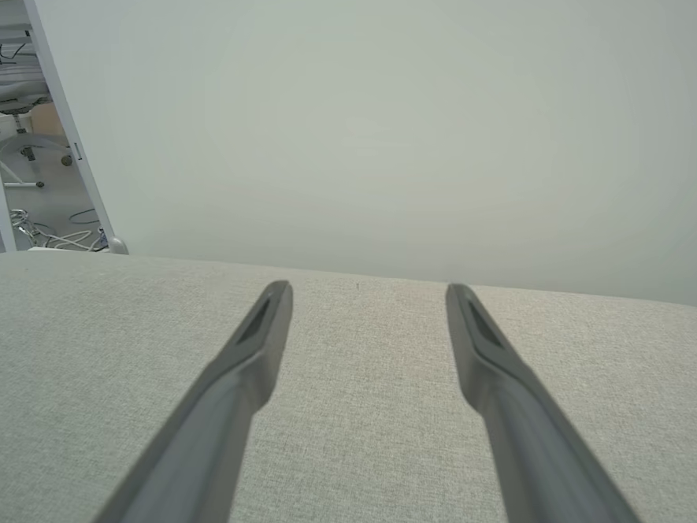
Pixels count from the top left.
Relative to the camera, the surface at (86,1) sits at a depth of 617 mm.
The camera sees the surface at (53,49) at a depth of 681 mm.
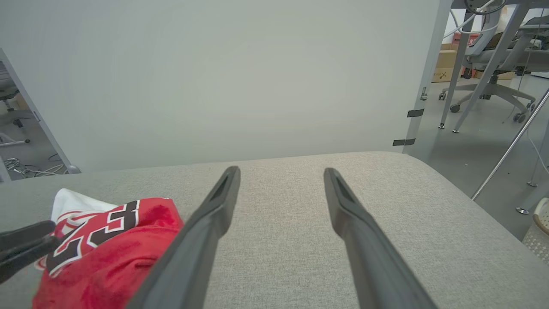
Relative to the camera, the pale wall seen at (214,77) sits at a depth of 572 mm.
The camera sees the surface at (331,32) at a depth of 505 mm.
